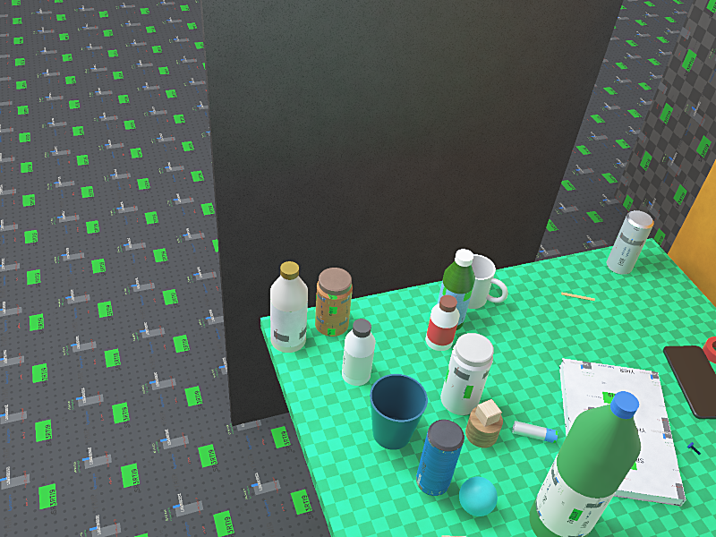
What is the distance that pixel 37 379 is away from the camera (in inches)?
88.12

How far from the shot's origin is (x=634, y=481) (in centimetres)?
115.0

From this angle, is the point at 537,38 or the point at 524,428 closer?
the point at 524,428

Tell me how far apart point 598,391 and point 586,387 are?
20 mm

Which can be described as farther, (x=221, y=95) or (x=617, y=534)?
(x=221, y=95)

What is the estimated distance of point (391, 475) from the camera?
1.147 metres

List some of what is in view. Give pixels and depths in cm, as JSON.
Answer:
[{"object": "cup", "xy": [396, 404], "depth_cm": 120.2}, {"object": "jar", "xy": [467, 373], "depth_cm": 115.5}, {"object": "cylinder", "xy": [482, 432], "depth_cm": 116.8}]

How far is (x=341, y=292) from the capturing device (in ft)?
4.127

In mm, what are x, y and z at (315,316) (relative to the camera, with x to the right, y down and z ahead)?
(-77, 86, 1332)

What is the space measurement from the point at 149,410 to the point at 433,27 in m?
1.391

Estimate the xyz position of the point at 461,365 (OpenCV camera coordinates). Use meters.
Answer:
(0.161, 0.152, 1.152)

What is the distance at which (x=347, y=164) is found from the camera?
163.3 cm

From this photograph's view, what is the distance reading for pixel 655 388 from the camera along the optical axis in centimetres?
128.6

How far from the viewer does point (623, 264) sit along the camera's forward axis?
4.901 ft

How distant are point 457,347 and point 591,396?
283 millimetres

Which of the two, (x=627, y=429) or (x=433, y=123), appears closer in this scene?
(x=627, y=429)

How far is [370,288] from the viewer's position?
1954 millimetres

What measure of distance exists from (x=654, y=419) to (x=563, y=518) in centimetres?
31.5
